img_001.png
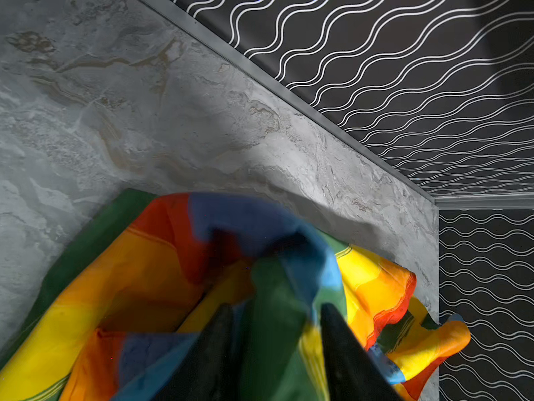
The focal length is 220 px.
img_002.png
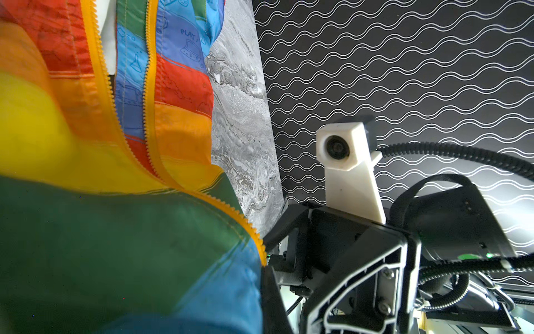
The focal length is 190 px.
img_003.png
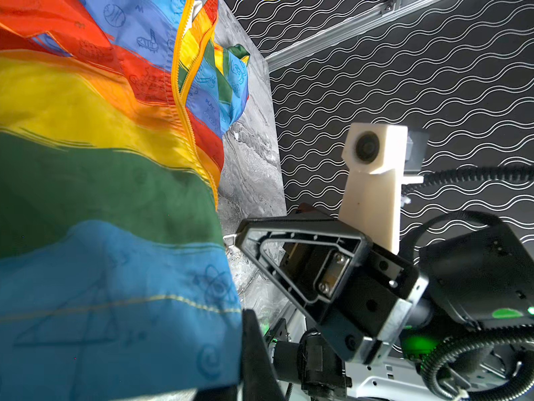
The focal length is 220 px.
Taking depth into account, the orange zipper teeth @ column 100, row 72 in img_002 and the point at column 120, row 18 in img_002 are 68 mm apart.
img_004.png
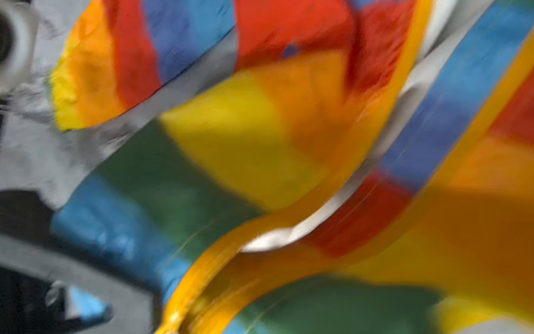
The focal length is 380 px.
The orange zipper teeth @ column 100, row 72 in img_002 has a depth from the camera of 132 mm.
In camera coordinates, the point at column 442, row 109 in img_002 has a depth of 476 mm.
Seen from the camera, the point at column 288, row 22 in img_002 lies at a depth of 546 mm.
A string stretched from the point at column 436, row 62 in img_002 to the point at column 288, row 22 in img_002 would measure 398 mm.
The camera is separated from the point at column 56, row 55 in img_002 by 120 mm.
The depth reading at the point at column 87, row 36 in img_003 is 147 mm.
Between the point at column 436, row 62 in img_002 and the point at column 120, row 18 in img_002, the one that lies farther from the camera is the point at column 436, row 62 in img_002.
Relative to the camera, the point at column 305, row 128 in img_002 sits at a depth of 616 mm.
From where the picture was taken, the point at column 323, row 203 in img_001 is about 370 mm away.
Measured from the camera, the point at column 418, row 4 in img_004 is 222 mm away.
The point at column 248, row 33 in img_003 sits 638 mm from the camera.
